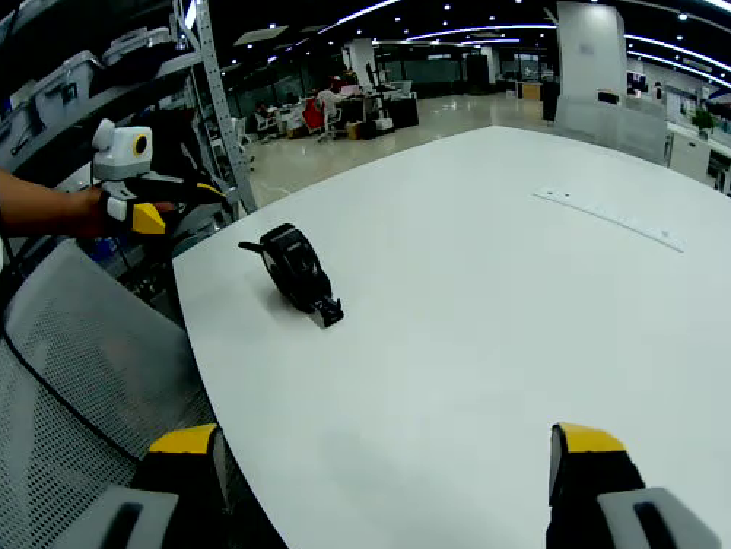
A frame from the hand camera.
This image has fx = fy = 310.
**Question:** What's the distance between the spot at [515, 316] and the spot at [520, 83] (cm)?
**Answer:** The distance is about 645.7 cm.

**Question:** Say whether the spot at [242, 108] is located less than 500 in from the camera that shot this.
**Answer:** yes

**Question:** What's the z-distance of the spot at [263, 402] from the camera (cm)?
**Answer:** 25.0 cm, roughly.

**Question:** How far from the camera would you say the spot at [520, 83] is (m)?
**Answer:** Maybe 4.653 m.

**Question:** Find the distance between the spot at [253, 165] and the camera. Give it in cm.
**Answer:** It's about 426.9 cm away.

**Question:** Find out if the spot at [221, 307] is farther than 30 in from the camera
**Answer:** no

